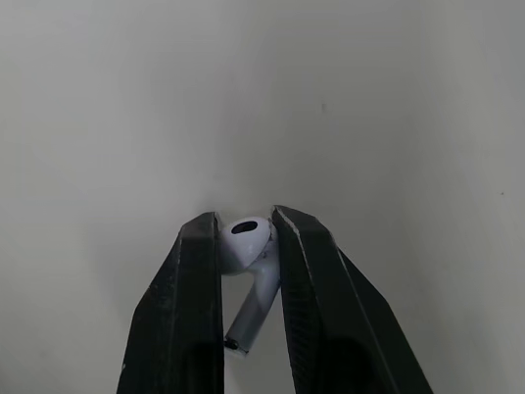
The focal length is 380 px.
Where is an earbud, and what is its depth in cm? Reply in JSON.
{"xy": [249, 245], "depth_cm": 9.2}
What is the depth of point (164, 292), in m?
0.07
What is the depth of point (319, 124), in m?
0.09
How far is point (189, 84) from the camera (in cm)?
9.4
